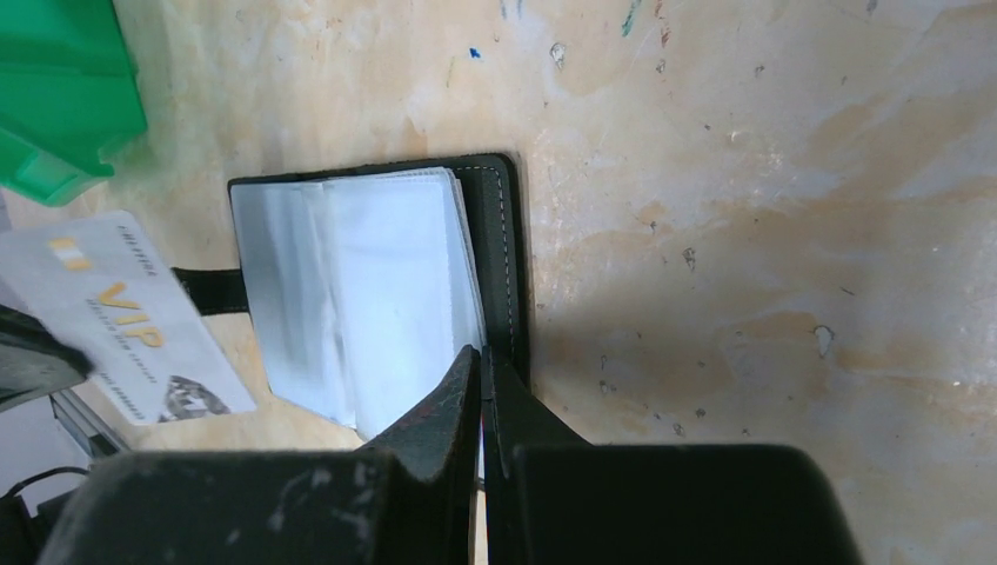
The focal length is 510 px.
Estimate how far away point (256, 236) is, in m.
0.209
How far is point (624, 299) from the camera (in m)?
0.124
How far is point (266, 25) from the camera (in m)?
0.187
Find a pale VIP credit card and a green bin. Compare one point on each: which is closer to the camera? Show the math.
Pale VIP credit card: pixel (85, 271), depth ≈ 15.7 cm
Green bin: pixel (71, 105), depth ≈ 24.6 cm
Comparison: 15.7 < 24.6
Answer: pale VIP credit card
